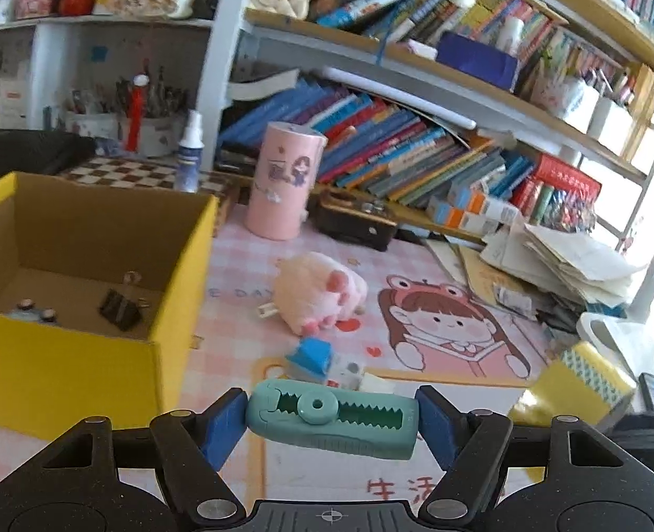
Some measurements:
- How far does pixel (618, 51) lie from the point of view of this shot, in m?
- Roughly 0.63 meters.
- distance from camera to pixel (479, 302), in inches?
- Roughly 23 inches.
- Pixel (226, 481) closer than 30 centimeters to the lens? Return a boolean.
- True
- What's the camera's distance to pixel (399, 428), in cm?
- Roughly 12 centimeters.
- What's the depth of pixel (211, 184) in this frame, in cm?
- Roughly 58 centimeters.
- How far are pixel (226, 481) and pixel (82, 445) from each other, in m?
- Roughly 0.19 meters.
